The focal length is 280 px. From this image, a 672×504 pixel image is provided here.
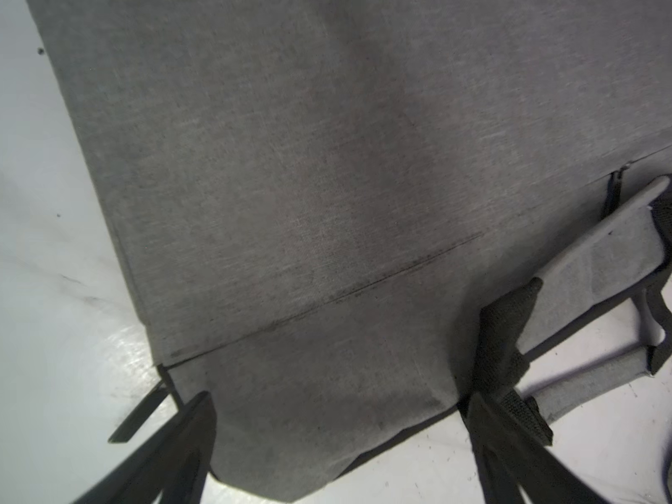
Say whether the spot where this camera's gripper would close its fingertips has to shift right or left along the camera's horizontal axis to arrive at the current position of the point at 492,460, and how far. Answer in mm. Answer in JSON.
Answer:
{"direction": "right", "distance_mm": 42}

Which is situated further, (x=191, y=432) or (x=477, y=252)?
(x=477, y=252)

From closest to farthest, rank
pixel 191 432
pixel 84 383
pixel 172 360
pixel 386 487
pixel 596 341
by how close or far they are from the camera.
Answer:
pixel 191 432 → pixel 172 360 → pixel 84 383 → pixel 386 487 → pixel 596 341

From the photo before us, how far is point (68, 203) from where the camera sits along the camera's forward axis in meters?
0.127

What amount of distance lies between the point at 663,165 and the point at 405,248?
0.517ft

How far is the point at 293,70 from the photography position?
11.4cm

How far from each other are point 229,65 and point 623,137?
0.638ft

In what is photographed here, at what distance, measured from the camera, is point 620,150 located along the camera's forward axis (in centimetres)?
14.0

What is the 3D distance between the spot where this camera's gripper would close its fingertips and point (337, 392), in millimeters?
22

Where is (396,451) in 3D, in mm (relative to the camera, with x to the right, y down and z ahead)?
(33, 101, 152)

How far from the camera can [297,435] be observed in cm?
11.3

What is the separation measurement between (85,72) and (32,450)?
0.463ft

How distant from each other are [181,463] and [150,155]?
9.3cm

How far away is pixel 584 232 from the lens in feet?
0.425

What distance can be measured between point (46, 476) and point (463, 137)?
22.2 cm

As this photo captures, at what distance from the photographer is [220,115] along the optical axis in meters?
0.108

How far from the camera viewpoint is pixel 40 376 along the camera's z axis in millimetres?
123

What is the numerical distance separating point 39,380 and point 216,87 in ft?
0.440

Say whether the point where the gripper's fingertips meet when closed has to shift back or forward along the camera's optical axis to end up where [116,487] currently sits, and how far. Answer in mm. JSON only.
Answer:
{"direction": "back", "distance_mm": 36}

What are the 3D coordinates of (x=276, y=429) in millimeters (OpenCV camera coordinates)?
(-23, 65, 111)

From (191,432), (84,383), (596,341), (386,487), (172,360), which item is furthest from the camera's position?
(596,341)

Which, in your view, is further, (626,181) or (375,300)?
(626,181)

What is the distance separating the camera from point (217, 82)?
108 millimetres

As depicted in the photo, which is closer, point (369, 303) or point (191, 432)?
point (191, 432)

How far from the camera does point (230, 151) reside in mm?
109

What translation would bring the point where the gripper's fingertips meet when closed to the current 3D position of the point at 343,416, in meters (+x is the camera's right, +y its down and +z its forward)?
(-0.001, 0.014, 0.021)

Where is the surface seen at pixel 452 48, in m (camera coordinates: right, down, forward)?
(0.053, -0.086, 0.124)
